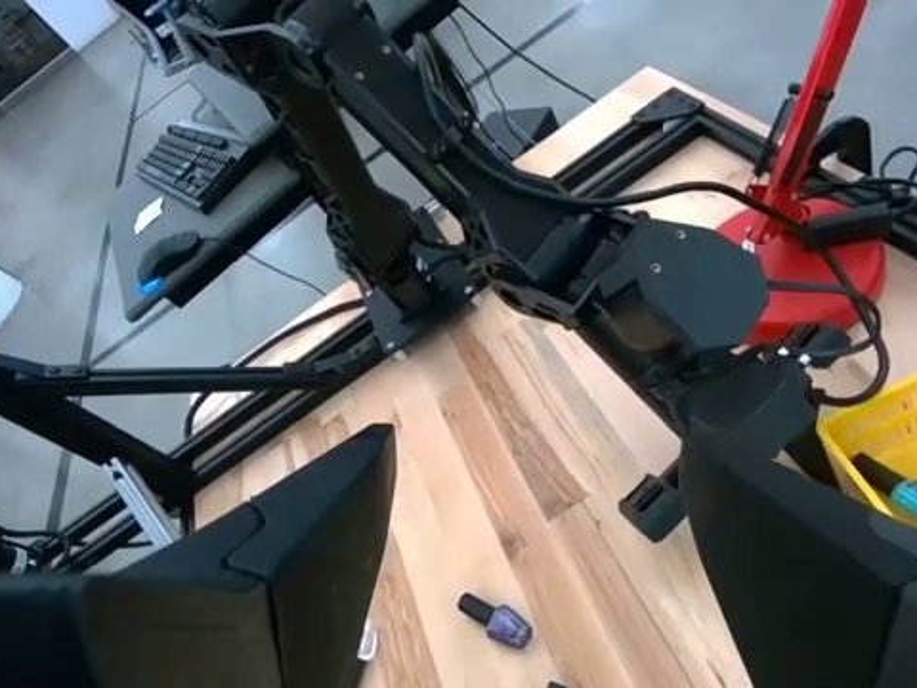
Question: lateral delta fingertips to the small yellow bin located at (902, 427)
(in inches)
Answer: 10.4 to the right

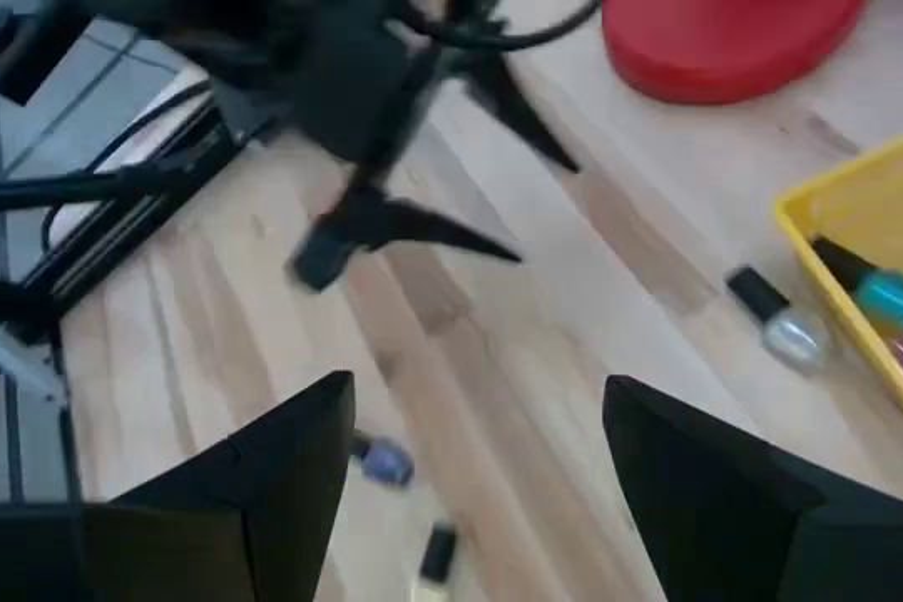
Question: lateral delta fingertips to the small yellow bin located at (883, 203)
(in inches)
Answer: 8.2 to the right

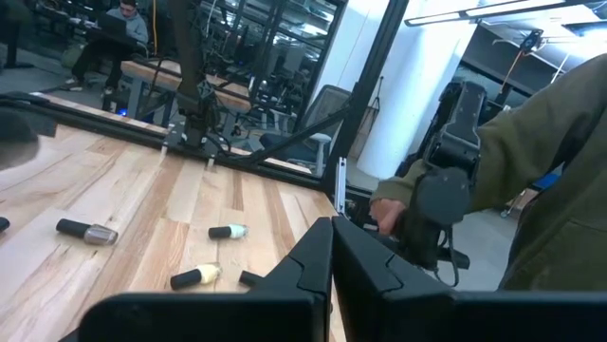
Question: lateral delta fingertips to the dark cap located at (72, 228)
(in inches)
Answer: 11.3 to the left

